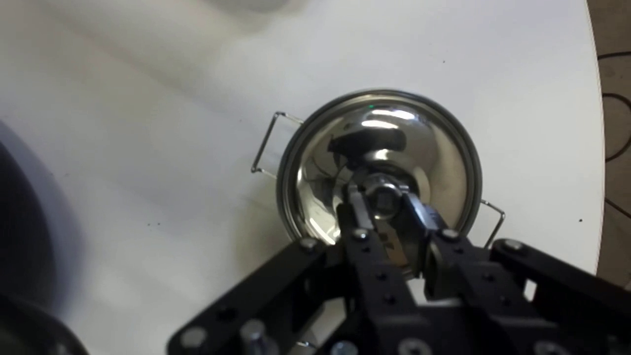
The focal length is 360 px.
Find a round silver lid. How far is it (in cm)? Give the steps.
Position in the image: (382, 138)
Endpoints: (278, 173), (477, 156)
Span in the image = √((477 - 278)² + (173 - 156)²) = 200 px
True span ≈ 10.0 cm
Distance = focal length × true span / span in the image = 360 × 10.0 / 200 = 18.0 cm
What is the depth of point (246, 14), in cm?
19.5
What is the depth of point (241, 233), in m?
0.22
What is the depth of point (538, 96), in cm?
20.7
